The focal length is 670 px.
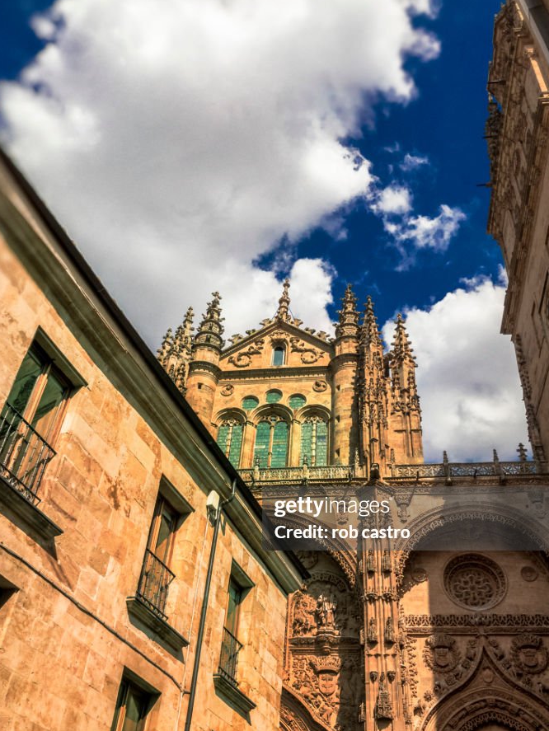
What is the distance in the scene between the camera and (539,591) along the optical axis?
2150 cm

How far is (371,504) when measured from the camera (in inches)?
896

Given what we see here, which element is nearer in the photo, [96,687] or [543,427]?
[96,687]

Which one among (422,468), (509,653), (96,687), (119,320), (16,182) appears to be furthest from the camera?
(422,468)

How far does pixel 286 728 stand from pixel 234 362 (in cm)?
1602

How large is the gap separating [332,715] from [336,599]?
3.55 m

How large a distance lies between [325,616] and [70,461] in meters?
16.2

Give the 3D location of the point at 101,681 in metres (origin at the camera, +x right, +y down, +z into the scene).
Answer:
(-1.94, 3.55, 7.55)

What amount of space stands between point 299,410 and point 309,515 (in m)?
6.41

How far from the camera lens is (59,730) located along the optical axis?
22.0 ft

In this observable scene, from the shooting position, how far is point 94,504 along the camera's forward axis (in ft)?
26.6

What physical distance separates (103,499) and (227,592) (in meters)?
3.95

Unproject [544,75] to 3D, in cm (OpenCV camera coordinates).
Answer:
(881, -946, 2204)

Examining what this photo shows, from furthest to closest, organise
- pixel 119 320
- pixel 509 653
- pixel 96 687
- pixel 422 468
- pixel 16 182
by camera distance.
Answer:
pixel 422 468 → pixel 509 653 → pixel 119 320 → pixel 96 687 → pixel 16 182

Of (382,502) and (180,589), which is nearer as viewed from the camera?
(180,589)

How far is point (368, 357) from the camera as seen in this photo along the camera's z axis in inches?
1098

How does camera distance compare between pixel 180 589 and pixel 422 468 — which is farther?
pixel 422 468

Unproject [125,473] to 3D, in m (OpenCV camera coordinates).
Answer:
(-1.97, 1.43, 8.93)

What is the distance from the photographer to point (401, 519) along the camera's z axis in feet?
73.4

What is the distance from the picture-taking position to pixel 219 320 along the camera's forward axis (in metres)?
33.2

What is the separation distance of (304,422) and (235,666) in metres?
17.4

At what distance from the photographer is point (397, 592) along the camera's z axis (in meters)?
20.7

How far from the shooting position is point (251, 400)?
29.6 m
